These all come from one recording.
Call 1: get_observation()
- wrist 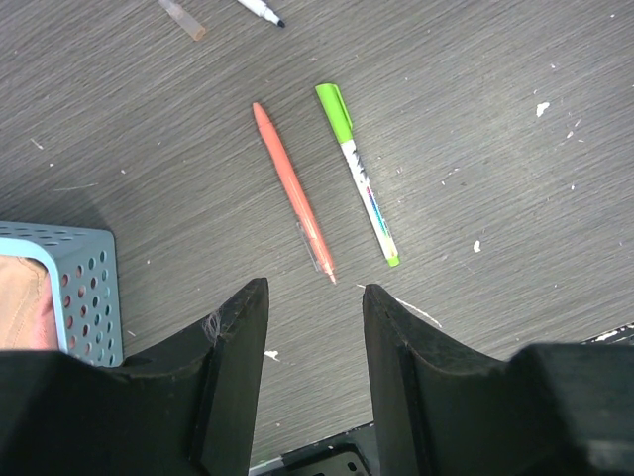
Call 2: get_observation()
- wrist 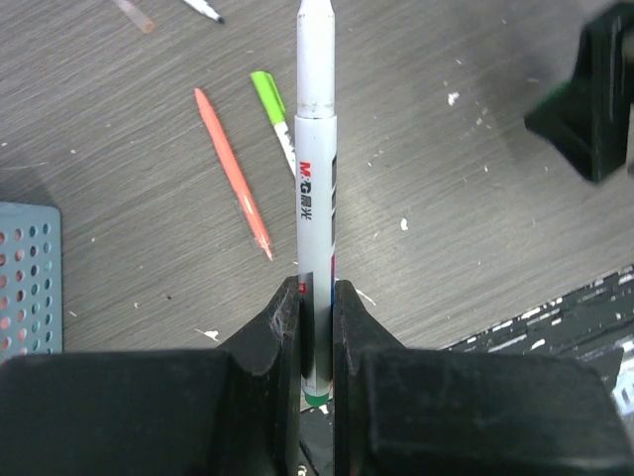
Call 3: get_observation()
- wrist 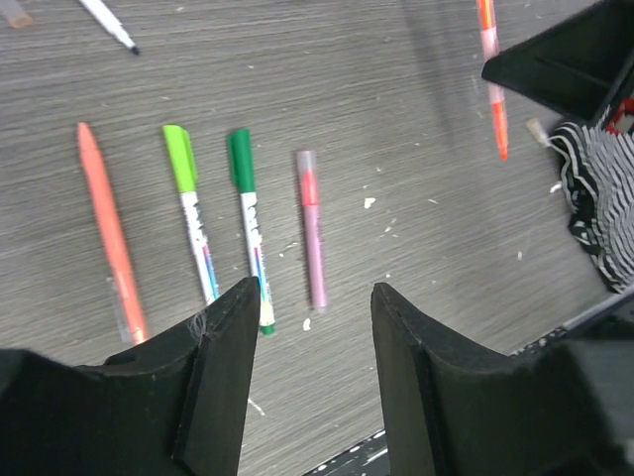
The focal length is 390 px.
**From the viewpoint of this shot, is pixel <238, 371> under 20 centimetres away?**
Yes.

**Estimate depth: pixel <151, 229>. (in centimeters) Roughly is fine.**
24

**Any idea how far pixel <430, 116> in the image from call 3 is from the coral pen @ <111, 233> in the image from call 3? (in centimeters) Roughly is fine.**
26

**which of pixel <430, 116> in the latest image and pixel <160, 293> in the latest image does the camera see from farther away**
pixel <430, 116> in the latest image

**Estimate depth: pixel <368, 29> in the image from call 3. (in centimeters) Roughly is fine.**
30

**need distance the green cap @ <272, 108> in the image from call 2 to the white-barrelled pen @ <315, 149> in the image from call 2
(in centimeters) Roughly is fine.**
22

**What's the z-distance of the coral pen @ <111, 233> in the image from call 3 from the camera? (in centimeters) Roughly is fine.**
23

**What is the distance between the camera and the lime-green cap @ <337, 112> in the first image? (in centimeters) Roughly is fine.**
27

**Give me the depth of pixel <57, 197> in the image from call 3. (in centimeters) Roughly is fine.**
22

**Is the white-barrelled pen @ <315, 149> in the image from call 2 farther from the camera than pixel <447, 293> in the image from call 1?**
No.

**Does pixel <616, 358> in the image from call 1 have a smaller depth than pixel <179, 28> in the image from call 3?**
Yes.

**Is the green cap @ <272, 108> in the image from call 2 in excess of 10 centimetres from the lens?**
Yes.

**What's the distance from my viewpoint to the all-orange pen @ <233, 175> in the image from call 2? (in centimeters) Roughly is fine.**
31

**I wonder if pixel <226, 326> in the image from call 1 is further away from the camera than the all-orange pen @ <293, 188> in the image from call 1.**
No.

